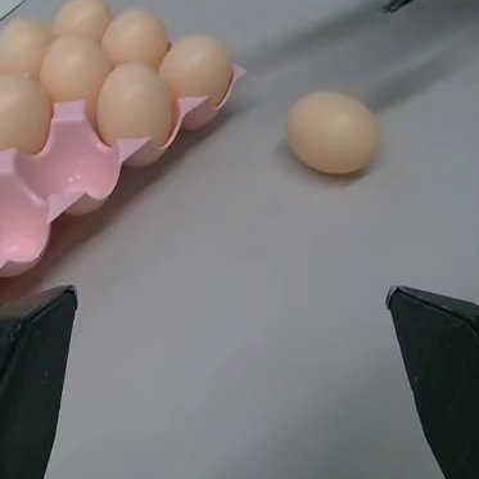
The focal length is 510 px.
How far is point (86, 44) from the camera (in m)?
0.260
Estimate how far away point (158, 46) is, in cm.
27.9
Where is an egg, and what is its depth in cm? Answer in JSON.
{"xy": [331, 129], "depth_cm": 23.4}
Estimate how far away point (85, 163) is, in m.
0.248
